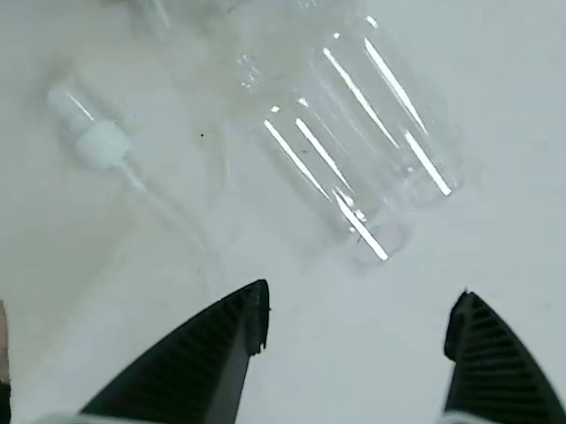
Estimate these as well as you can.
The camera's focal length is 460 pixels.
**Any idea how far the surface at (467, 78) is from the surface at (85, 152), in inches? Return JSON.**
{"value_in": 7}

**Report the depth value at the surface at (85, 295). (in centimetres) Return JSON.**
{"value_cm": 24}

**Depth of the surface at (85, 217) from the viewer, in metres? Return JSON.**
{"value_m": 0.23}

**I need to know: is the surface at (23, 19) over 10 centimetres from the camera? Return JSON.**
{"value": true}

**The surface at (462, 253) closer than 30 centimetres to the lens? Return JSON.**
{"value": true}

